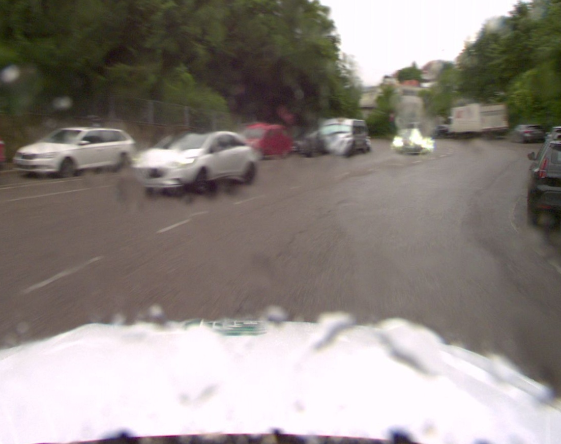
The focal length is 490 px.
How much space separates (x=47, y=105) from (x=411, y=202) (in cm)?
1546

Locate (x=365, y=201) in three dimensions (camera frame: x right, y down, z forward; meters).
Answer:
(1.68, -0.44, 10.53)

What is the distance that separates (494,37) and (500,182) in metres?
63.9

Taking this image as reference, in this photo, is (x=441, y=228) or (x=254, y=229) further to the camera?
(x=441, y=228)

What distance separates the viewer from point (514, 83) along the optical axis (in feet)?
171

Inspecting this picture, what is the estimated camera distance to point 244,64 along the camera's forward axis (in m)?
32.2

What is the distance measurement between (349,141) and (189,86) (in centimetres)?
1114

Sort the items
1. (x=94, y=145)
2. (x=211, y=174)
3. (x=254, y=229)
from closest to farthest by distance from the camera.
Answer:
(x=254, y=229), (x=211, y=174), (x=94, y=145)

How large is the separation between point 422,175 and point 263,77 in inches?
866

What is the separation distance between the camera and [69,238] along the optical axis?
652cm

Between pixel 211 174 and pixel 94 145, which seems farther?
pixel 94 145

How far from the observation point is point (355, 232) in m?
7.52

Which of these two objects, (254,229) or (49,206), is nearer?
(254,229)

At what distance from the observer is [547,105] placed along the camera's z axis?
46.5 meters

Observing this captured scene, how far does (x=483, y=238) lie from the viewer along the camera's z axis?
763cm

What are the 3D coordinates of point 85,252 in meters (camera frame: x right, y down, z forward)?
(-2.43, 0.38, 6.01)

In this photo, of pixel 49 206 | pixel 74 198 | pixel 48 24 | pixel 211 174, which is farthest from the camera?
pixel 48 24

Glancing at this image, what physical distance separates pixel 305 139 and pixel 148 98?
9119mm

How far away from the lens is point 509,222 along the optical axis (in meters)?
9.03

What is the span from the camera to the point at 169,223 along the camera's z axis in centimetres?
762

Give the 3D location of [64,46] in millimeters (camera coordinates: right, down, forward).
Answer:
(-7850, -6173, 16300)

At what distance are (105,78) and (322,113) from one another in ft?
81.9

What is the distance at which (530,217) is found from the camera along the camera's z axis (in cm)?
931
